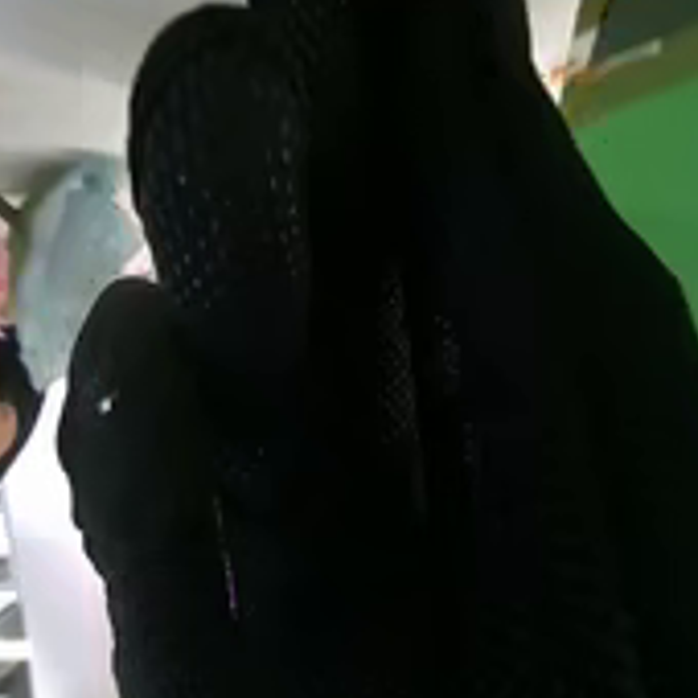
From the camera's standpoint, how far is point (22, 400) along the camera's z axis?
2166 millimetres

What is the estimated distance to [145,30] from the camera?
0.304 feet

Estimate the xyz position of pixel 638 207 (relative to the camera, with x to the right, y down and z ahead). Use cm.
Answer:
(21.4, -5.9, 34.0)

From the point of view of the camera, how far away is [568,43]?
0.169m

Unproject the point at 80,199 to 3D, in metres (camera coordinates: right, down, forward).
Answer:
(-0.083, -0.026, 0.141)

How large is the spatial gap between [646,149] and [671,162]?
17 mm

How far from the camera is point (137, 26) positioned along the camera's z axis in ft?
0.299

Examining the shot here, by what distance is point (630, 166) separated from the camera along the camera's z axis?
340 millimetres

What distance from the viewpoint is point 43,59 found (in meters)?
0.090

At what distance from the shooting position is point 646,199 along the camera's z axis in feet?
1.111

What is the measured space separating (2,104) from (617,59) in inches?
9.45

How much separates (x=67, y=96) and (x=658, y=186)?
373 millimetres

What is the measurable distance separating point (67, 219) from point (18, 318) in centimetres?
2.5

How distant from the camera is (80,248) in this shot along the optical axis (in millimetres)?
144

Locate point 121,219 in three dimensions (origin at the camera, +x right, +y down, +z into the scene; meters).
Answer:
(-0.074, -0.024, 0.149)

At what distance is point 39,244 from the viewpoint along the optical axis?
0.140 meters

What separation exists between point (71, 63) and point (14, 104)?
0.058ft
